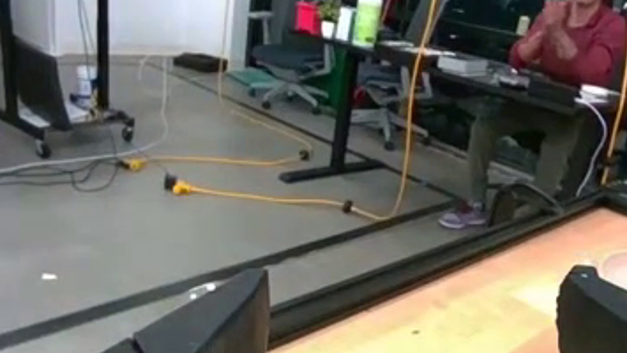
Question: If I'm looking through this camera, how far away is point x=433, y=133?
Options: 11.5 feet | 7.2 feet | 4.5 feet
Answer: 11.5 feet

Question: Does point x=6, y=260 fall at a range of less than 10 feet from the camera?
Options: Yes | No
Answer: Yes

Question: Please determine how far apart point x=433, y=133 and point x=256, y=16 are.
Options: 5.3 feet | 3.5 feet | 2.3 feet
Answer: 5.3 feet

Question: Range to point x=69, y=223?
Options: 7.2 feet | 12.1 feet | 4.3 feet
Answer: 7.2 feet

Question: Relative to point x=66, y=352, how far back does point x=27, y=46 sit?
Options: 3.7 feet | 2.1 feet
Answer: 3.7 feet

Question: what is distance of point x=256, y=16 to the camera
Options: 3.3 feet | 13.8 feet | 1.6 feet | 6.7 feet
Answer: 13.8 feet

